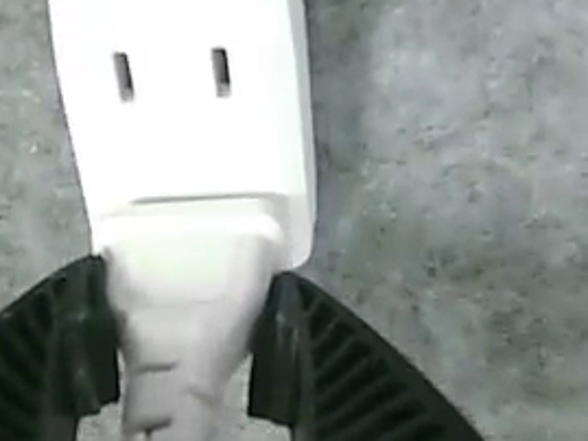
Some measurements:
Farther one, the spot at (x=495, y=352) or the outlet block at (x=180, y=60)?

the spot at (x=495, y=352)

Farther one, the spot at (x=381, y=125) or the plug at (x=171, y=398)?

the spot at (x=381, y=125)

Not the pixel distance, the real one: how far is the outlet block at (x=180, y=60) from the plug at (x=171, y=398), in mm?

39 mm

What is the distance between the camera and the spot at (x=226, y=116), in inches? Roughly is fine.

4 in

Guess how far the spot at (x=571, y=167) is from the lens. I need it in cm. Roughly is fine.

14 cm

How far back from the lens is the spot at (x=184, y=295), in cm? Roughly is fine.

12 cm

